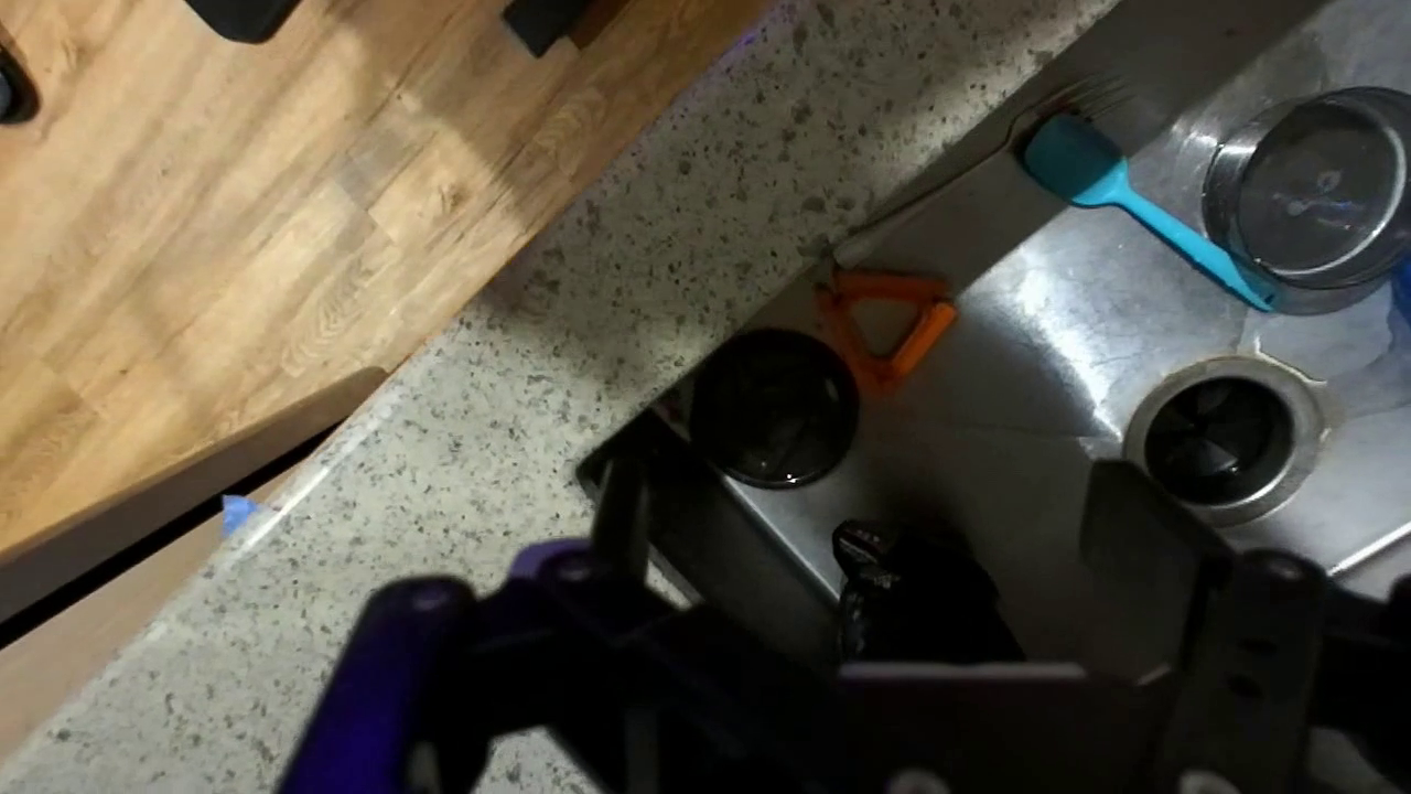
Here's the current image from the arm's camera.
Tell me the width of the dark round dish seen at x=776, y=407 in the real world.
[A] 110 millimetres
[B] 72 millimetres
[A]
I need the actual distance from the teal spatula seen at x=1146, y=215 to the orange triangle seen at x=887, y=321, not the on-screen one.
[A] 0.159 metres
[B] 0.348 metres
[A]
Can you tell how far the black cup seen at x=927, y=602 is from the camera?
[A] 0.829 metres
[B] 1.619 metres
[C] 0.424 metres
[C]
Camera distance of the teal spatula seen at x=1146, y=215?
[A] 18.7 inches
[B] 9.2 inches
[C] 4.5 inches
[A]
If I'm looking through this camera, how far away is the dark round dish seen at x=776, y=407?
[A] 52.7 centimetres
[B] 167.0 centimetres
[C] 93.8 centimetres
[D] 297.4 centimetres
[A]
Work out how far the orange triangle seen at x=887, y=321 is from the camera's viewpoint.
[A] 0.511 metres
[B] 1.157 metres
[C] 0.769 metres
[A]
